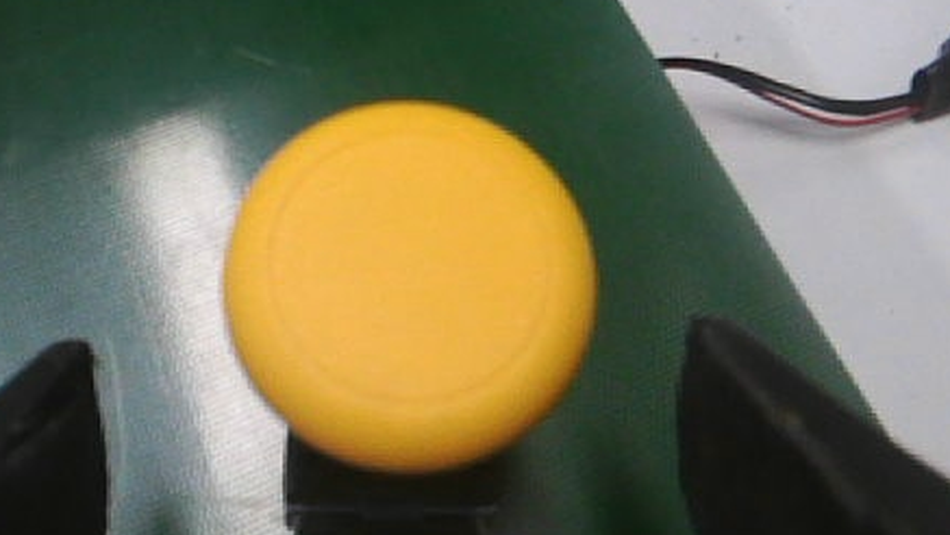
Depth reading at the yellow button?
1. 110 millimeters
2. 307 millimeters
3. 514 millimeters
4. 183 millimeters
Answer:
1
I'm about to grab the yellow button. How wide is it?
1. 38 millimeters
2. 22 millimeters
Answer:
1
